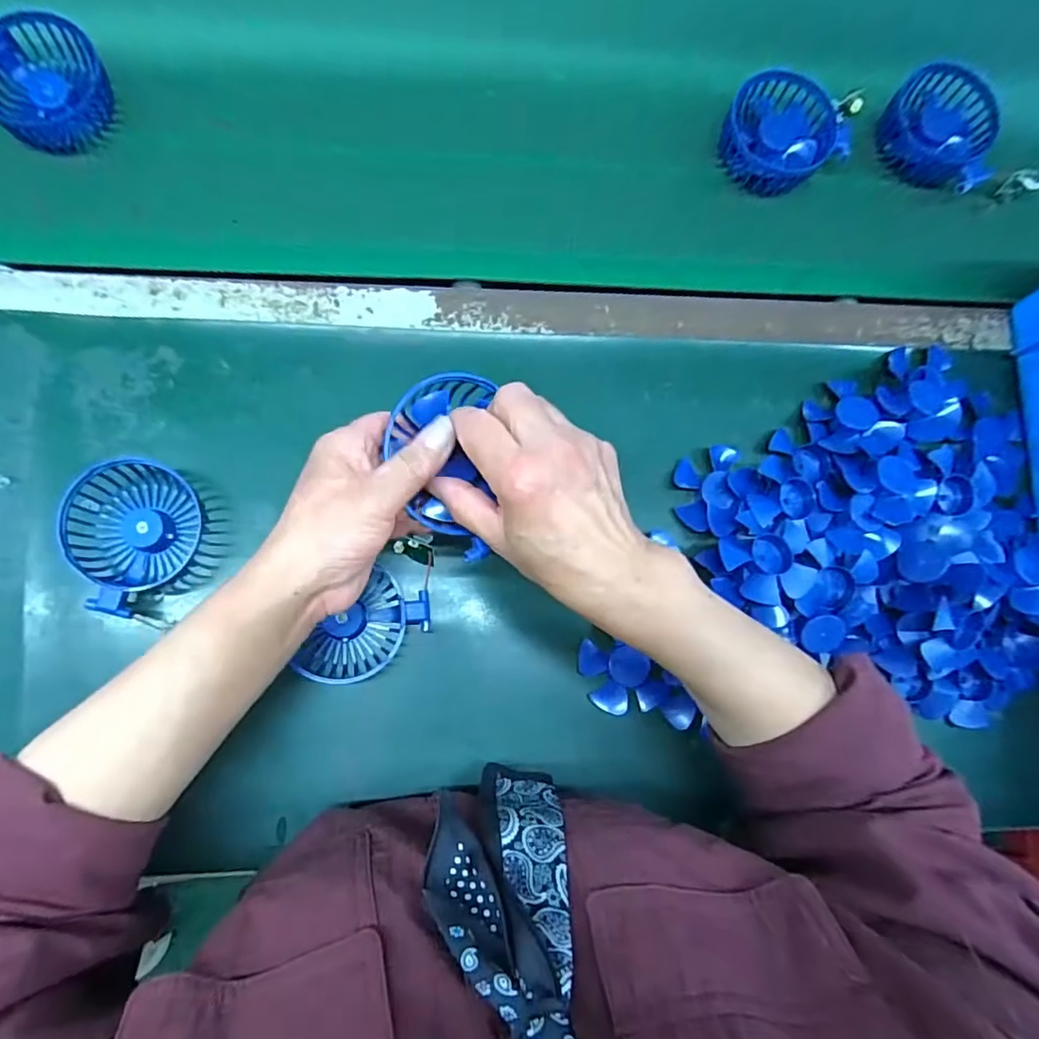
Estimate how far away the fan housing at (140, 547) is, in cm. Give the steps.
Edge pixels: (130, 458), (130, 618)
True span ≈ 11.1 cm
Span in the image = 618 − 458 = 160 px
Focal length ≈ 550 px
Distance from the camera = focal length × true span / span in the image = 550 × 11.1 / 160 = 38.2 cm
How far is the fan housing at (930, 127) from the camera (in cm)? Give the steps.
Edge pixels: (937, 62), (937, 189)
True span ≈ 11.2 cm
Span in the image = 189 − 62 = 127 px
Distance from the camera = focal length × true span / span in the image = 550 × 11.2 / 127 = 48.5 cm
